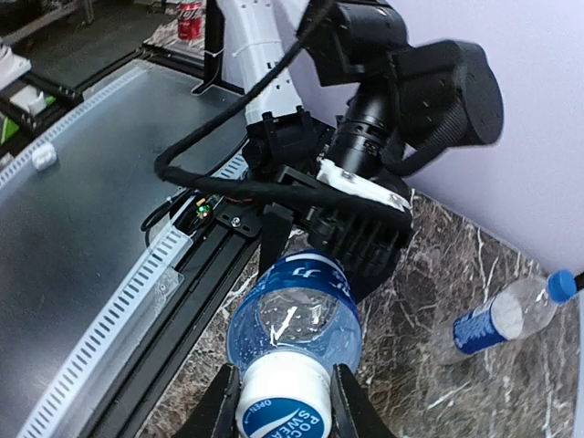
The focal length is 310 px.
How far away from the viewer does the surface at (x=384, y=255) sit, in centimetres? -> Approx. 12.1 centimetres.
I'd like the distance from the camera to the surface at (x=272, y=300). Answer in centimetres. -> Approx. 11.4 centimetres.
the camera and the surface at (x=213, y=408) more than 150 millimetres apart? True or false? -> False.
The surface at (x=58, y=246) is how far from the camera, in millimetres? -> Approx. 379 millimetres.
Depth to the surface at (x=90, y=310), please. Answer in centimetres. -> Approx. 34.4 centimetres.
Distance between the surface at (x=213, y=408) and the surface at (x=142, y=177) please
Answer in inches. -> Approx. 18.5 inches.
